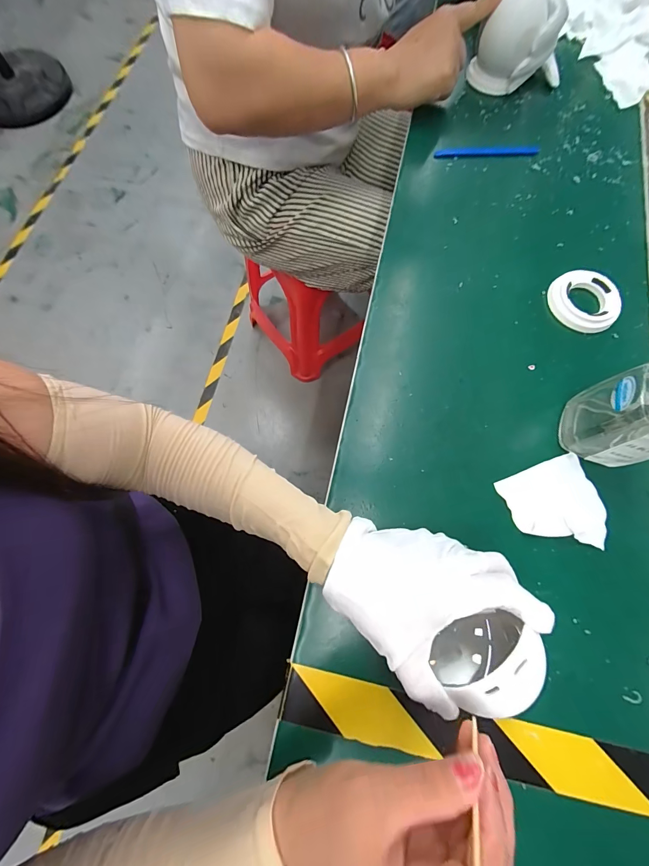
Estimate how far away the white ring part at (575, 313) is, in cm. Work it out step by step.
Edge pixels: (546, 301), (622, 301)
Physical span ≈ 8.1 cm
Apparent span = 622 − 546 = 76 px
Focal length ≈ 330 px
Depth = focal length × physical span / apparent span = 330 × 8.1 / 76 = 35.2 cm
